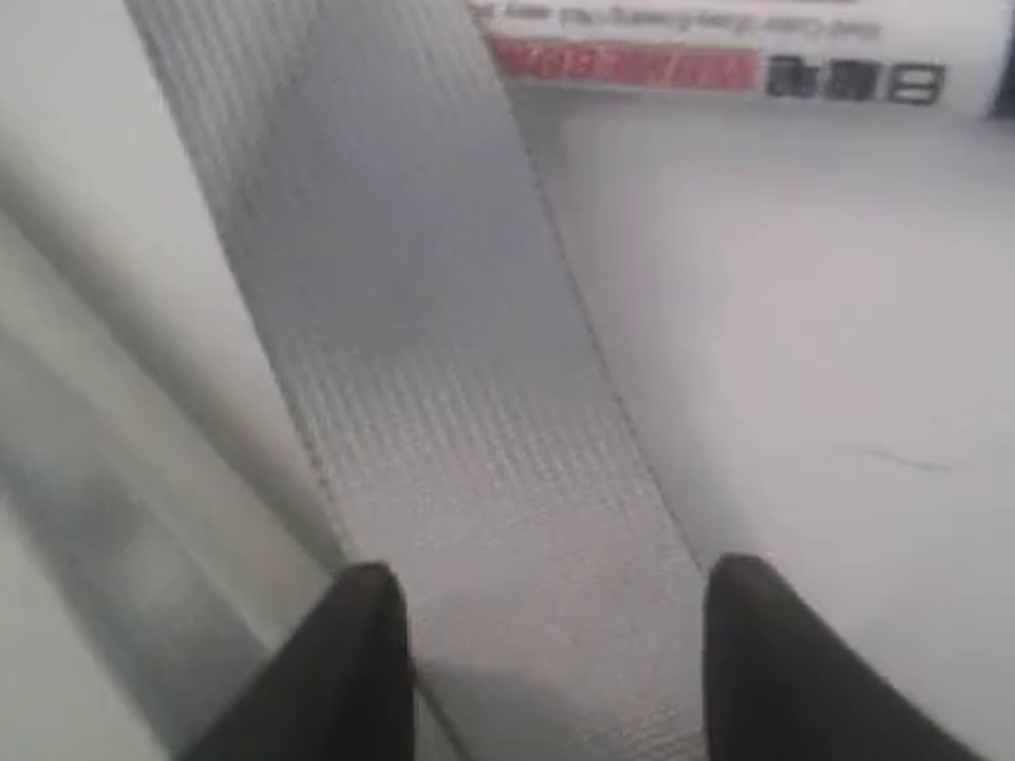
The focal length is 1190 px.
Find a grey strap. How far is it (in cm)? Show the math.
Position in the image: (340, 107)
Endpoints: (310, 453), (593, 338)
Apparent size = sqrt((593 - 310)**2 + (453 - 338)**2) = 305 px
Physical size ~ 3.4 cm
Depth = focal length * physical size / apparent size = 1190 * 3.4 / 305 = 13.3 cm
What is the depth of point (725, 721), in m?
0.107
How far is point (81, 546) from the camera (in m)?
0.158
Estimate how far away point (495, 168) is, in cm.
13.8
